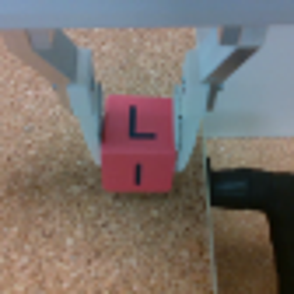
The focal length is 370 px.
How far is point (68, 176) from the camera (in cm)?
21.6
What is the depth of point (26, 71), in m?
0.276
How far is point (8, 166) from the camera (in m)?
0.224
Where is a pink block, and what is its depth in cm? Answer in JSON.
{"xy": [138, 152], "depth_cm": 17.5}
